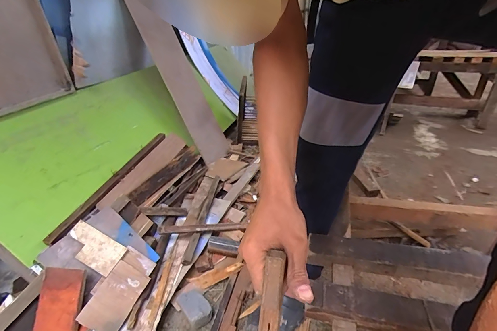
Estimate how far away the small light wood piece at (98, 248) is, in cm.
84.6
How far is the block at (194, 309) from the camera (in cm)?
84.6
